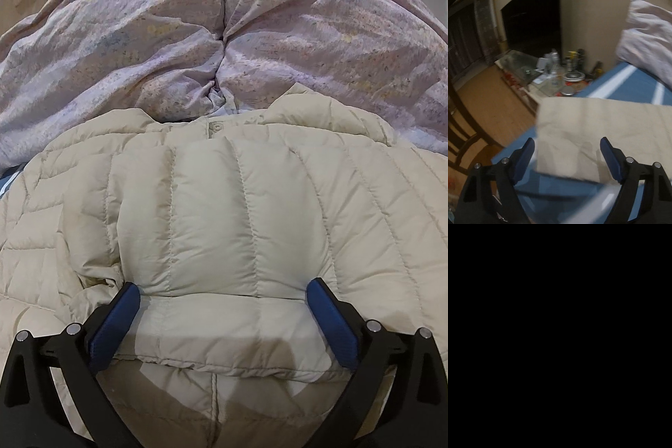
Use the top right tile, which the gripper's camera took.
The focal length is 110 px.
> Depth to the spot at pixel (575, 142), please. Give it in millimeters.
About 143 mm.
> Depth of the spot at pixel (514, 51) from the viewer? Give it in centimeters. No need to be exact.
Somewhere near 133 cm.
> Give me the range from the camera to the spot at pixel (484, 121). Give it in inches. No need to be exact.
Depth: 50 in.
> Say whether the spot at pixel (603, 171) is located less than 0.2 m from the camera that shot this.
yes
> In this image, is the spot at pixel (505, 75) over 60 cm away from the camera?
yes
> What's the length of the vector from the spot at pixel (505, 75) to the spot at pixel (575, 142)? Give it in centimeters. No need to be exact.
About 157 cm apart.
